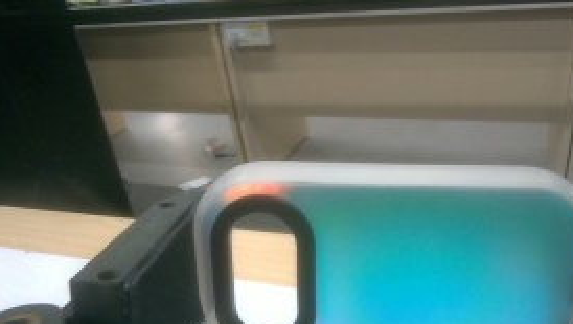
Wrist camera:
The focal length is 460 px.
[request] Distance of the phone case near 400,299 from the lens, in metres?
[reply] approx. 0.072 m
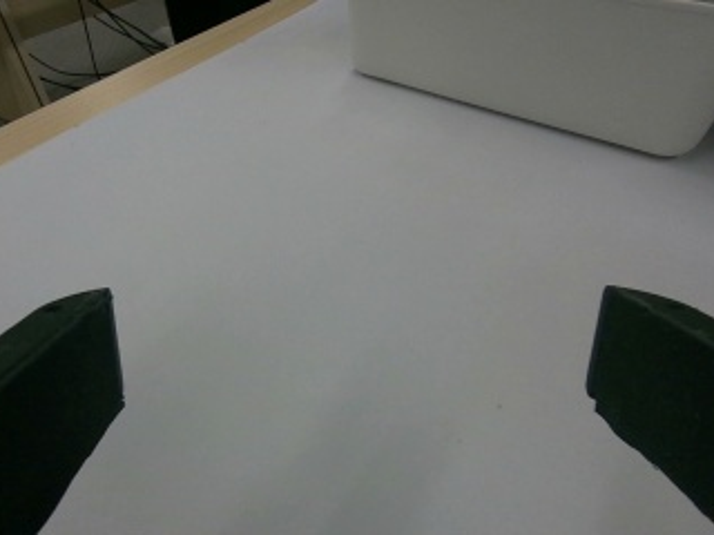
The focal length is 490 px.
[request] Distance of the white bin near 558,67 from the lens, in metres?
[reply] approx. 0.335 m
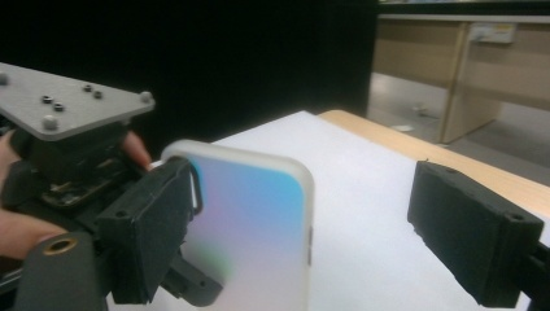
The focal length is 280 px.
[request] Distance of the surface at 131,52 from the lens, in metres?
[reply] approx. 0.759 m
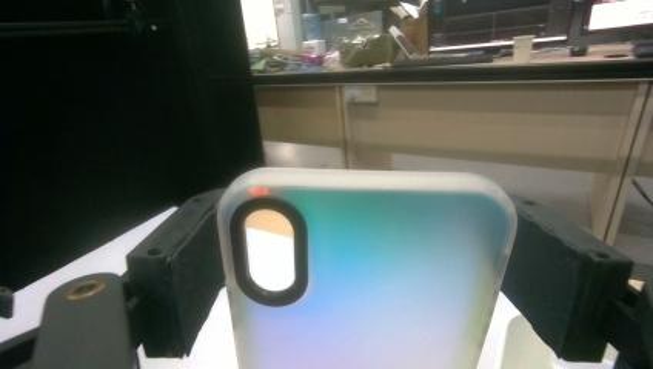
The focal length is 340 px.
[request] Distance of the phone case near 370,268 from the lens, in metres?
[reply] approx. 0.074 m
